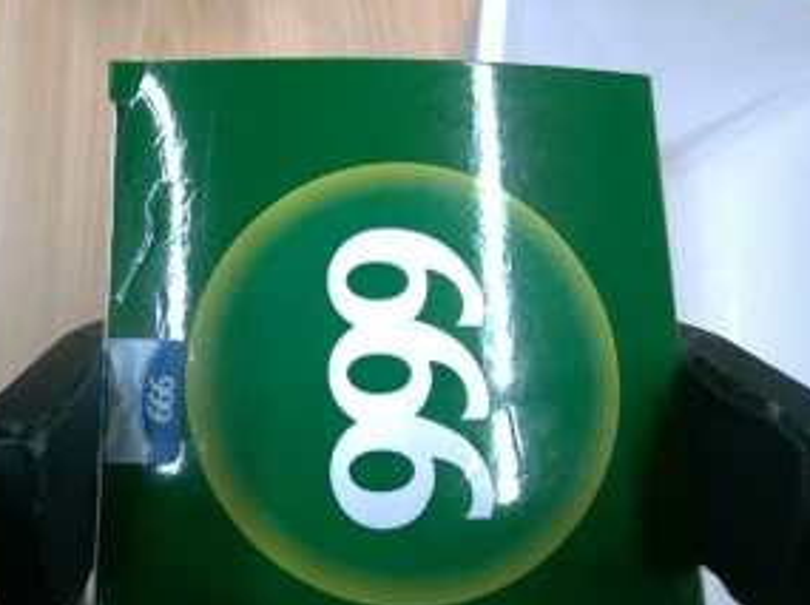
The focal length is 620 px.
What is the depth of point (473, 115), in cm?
8.7
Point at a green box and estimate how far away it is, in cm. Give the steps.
Pixel: (396, 475)
Endpoints: (109, 357), (677, 357)
Apparent span = 677 - 109 = 568 px
Physical span ≈ 7.7 cm
Distance = focal length · physical span / apparent span = 620 · 7.7 / 568 = 8.4 cm
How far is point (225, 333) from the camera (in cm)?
8.2
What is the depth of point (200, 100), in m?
0.086
